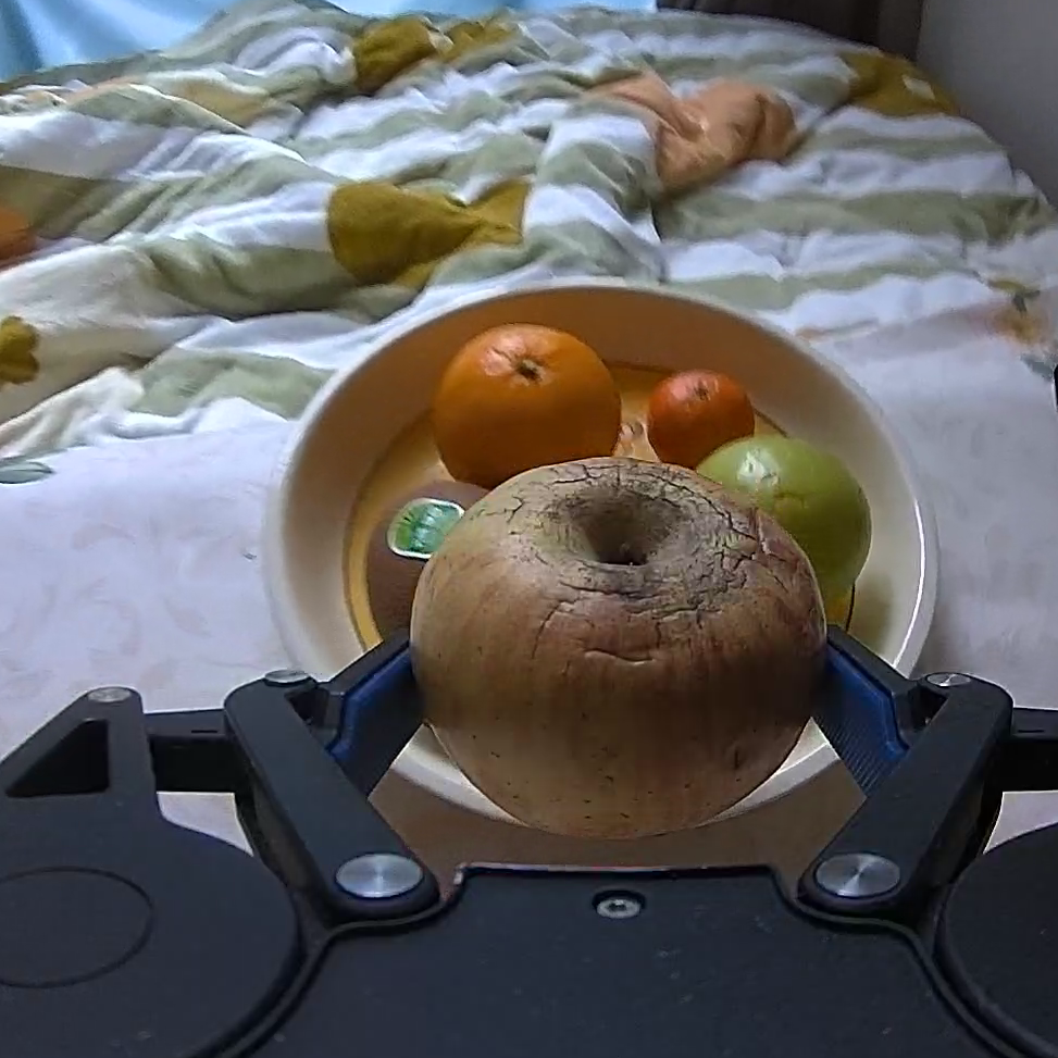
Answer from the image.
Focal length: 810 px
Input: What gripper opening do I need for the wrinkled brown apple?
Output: around 6.2 cm
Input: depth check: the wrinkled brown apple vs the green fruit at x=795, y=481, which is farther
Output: the green fruit
